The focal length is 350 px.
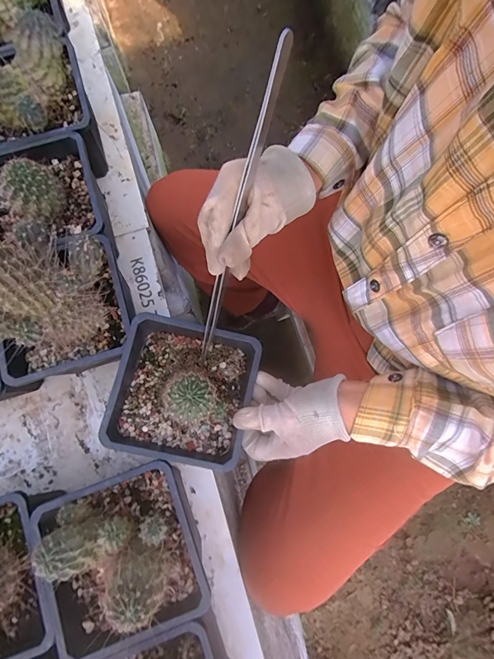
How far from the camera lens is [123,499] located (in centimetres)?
36.0

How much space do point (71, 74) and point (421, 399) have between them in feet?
1.886

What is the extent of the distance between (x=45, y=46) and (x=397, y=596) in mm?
1198

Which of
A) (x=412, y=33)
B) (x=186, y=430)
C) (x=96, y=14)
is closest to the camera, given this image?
(x=412, y=33)

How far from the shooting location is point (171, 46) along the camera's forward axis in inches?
46.04

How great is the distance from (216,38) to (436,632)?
177.2 centimetres

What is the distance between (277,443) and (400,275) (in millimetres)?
196

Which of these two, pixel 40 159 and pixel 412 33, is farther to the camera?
pixel 40 159

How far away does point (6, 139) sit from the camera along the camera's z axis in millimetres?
434

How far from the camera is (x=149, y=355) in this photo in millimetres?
402

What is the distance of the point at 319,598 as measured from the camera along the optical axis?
39.3 centimetres

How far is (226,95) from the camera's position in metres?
1.092

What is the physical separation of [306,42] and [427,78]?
3.718 ft

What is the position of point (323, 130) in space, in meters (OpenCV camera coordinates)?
(0.068, -0.175, 0.305)

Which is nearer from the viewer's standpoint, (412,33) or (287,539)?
(412,33)

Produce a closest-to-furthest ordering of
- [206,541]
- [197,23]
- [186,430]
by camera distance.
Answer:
[186,430], [206,541], [197,23]

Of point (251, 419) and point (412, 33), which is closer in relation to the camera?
point (412, 33)

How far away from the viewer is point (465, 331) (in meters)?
0.241

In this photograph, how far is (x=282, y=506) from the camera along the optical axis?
42.4 centimetres

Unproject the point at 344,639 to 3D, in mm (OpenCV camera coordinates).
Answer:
(223, 710, 792)

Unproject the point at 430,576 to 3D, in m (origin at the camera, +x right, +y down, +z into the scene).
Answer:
(0.436, 0.587, 0.820)

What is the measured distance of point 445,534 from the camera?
0.848 meters

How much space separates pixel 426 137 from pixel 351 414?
0.223m
